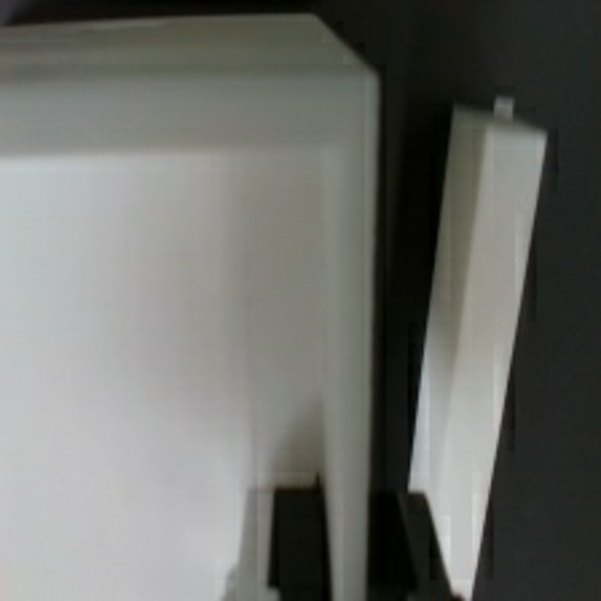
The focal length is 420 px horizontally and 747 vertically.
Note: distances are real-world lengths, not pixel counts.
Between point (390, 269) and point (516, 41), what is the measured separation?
0.068 meters

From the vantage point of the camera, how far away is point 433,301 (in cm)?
17.9

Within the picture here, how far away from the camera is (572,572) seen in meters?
0.215

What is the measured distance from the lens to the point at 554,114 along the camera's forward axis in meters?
0.168

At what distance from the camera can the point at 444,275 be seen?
16.8 centimetres

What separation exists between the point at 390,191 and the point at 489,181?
0.131ft

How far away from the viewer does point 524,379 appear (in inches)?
7.50

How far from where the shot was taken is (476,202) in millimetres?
144

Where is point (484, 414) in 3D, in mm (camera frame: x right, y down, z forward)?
(67, 25, 160)

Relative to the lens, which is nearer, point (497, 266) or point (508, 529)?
point (497, 266)

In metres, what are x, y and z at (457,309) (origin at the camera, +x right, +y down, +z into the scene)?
(0.056, 0.003, 0.156)

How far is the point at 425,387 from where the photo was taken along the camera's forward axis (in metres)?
0.185

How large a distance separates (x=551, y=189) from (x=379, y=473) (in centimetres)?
10.0

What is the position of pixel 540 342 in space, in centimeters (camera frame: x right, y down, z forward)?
(10.4, 1.1, 18.7)

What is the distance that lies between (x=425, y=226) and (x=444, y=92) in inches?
1.19

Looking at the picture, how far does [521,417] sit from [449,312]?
6.1cm

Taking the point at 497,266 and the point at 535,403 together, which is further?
the point at 535,403

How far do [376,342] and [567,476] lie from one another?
0.102 metres

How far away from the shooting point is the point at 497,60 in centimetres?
16.3

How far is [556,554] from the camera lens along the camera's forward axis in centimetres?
21.1
